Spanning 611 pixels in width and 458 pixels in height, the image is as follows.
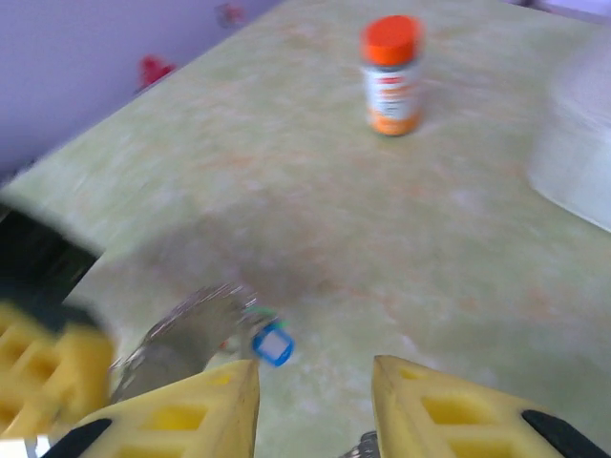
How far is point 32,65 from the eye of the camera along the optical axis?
0.541 m

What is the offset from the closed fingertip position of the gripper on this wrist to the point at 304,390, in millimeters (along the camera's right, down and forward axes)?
(-5, 88, 193)

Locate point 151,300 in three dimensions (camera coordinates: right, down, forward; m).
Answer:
(-0.153, 0.069, 0.361)

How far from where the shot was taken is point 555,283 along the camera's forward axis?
11.36 inches

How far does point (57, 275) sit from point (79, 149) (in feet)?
1.360

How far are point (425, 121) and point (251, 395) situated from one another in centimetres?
39.2

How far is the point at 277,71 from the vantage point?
0.530 metres

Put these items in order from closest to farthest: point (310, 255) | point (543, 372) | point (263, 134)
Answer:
point (543, 372) → point (310, 255) → point (263, 134)

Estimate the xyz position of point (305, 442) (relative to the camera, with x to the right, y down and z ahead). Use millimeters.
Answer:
(-2, 153, 266)

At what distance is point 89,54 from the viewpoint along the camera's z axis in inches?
22.74

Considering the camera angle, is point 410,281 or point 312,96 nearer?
point 410,281

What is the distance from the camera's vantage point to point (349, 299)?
318 mm

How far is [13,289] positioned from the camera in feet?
0.490

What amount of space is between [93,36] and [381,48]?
1.593ft

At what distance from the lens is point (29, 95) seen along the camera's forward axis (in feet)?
1.832

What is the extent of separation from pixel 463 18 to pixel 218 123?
0.364 metres

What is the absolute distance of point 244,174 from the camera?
42.8cm

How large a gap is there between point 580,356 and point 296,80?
0.437 meters

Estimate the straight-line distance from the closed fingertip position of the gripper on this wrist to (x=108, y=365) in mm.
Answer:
109

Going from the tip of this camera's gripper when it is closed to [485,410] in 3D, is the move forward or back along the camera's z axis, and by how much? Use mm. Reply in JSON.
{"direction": "back", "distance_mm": 28}

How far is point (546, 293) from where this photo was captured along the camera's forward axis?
0.939 ft

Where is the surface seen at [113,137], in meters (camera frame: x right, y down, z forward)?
(-0.278, -0.131, 0.527)

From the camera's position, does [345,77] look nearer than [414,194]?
No

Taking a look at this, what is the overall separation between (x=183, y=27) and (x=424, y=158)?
512 millimetres

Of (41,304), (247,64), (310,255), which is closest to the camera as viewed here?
(41,304)

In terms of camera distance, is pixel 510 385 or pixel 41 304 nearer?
pixel 41 304

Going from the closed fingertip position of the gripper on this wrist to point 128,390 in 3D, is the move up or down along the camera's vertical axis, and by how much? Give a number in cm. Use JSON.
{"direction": "down", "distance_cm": 3.4}
